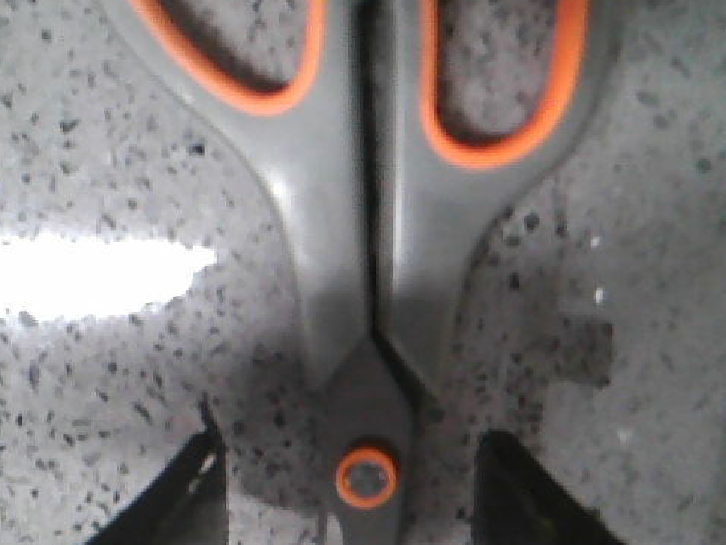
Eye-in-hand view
What is the distance between the camera and the spot at (405, 17)? Give it in millimetres.
111
Work out how far the spot at (330, 50) is from the camera's viewpoint. Give it in millimetres.
110
What is the Euclidean distance between the spot at (330, 50) and the spot at (405, 17)? Give it in millimetres.
12
